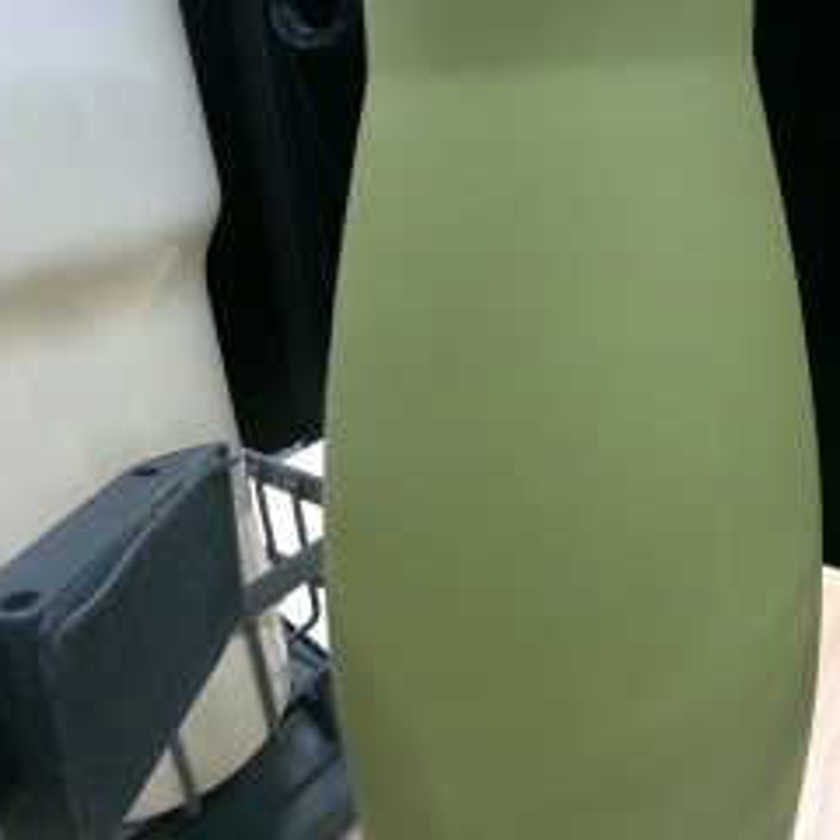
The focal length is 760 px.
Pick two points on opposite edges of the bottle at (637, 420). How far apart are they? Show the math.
Real size ≈ 5.4 cm
Endpoints: (327, 420), (813, 420)
Size in the image = 813 − 327 = 486 px
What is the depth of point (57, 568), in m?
0.07
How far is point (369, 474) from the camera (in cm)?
8.1
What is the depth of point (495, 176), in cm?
6.6
